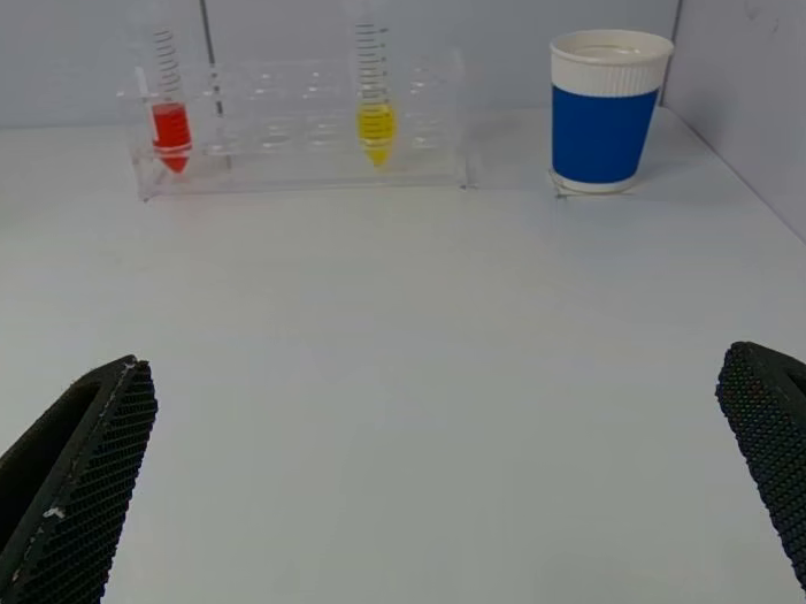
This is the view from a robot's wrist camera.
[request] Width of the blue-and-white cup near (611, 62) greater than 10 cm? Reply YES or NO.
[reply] NO.
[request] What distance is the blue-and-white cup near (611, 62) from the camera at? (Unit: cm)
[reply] 45.5 cm.
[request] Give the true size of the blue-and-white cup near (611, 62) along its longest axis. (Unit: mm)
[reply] 110 mm.
